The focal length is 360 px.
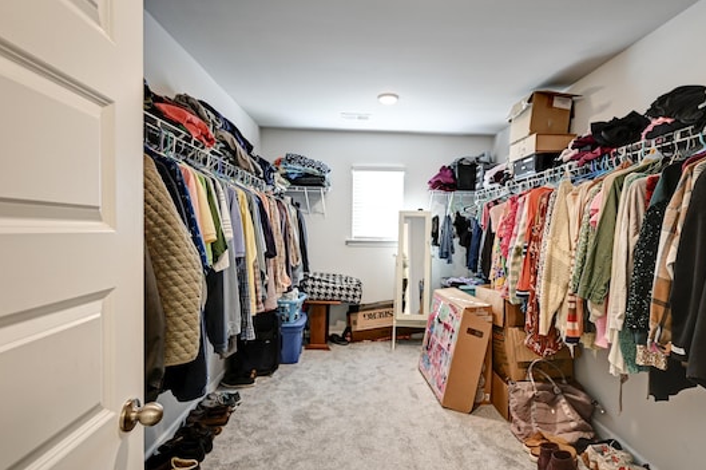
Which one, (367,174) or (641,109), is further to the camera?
(367,174)

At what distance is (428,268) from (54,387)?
3.50 metres

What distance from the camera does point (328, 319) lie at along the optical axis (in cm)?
400

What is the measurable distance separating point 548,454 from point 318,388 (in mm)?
1628

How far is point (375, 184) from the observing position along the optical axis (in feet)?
13.7

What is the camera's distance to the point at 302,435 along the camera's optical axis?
84.3 inches

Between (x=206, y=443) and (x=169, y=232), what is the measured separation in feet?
4.80

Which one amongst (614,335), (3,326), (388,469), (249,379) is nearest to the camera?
(3,326)

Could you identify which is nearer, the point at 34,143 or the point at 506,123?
the point at 34,143

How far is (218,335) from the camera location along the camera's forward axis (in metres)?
1.54

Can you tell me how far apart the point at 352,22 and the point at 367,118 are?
65.0 inches

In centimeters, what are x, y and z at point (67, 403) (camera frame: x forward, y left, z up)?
(56, 42, -25)

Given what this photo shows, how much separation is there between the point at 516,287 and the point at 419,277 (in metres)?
1.90

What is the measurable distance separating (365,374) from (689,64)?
2877 millimetres

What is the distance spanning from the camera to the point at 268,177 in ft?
10.1

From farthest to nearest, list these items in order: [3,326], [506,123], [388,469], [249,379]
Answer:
[506,123] → [249,379] → [388,469] → [3,326]

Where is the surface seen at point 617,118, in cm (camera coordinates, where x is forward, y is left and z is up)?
(187, -144, 63)

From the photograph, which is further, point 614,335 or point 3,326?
point 614,335

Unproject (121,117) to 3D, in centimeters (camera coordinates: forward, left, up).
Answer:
(69, 42, 22)

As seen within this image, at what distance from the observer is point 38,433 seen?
50 centimetres

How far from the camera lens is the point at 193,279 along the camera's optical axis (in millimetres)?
1164

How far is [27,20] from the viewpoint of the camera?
49cm

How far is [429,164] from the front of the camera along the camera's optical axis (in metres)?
4.14
